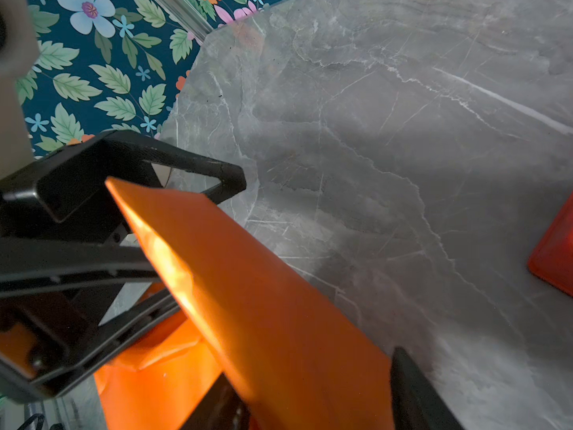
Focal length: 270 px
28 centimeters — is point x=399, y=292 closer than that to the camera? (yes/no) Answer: yes
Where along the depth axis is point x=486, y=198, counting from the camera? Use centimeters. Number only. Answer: 17.4
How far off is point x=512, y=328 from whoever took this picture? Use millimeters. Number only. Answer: 145
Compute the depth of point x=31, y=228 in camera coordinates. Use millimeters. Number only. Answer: 134
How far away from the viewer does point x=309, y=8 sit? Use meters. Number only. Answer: 0.402
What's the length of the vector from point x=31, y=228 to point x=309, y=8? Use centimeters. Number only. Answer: 43.2
